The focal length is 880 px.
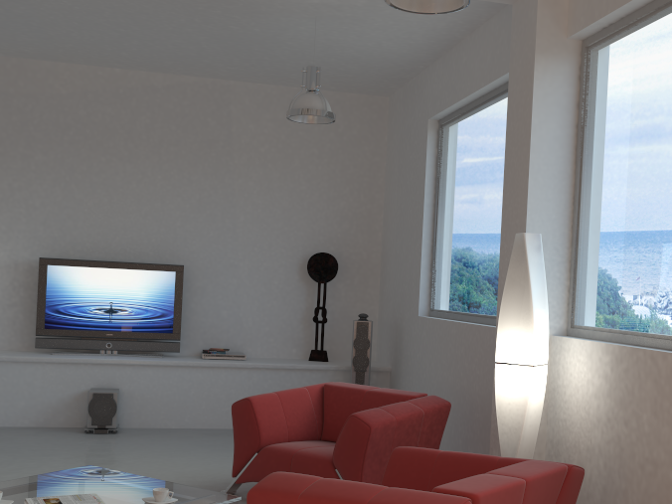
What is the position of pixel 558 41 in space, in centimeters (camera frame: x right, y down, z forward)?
(134, -127, 534)

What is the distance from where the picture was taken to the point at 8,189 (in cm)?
880

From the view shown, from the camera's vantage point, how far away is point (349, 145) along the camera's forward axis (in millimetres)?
9479

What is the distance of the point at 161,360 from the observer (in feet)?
27.6

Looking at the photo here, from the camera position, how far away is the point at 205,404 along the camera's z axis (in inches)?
335

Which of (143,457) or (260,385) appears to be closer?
(143,457)

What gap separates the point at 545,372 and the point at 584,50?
6.49 feet

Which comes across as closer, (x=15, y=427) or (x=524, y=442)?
(x=524, y=442)

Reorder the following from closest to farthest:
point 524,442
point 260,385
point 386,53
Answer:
point 524,442 → point 386,53 → point 260,385

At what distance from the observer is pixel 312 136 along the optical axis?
9403mm

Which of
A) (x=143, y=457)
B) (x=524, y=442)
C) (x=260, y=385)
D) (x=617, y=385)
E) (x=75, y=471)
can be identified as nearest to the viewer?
(x=617, y=385)

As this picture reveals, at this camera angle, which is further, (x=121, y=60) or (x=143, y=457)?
(x=121, y=60)

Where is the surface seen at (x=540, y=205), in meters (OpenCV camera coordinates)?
(1.23, -0.28, 5.29)

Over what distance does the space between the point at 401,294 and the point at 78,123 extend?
3.62m

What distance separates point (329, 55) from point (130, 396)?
3.67 m

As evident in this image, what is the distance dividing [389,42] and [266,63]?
4.79ft

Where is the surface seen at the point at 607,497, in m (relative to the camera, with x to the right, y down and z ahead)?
(1.42, 1.28, 4.48)

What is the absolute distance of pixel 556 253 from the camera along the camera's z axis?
5299 millimetres

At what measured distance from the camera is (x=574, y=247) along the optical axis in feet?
17.3

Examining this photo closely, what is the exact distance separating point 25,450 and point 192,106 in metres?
3.84

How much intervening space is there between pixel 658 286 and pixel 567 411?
3.31ft

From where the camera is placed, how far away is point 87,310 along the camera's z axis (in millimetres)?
8671

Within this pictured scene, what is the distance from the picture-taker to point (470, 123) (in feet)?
24.1
